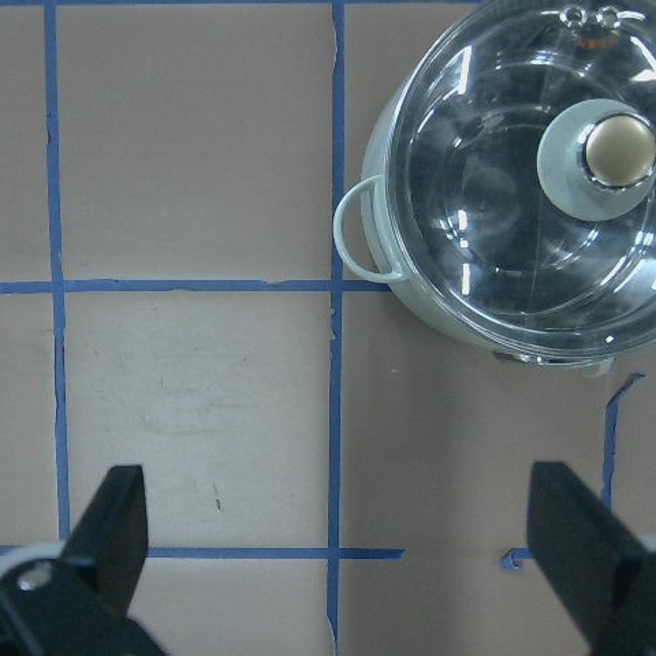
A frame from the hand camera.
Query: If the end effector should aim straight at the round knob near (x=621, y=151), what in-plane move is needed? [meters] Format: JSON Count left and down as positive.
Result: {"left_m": -0.161, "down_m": -0.092}
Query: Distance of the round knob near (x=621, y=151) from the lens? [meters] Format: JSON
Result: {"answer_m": 0.341}
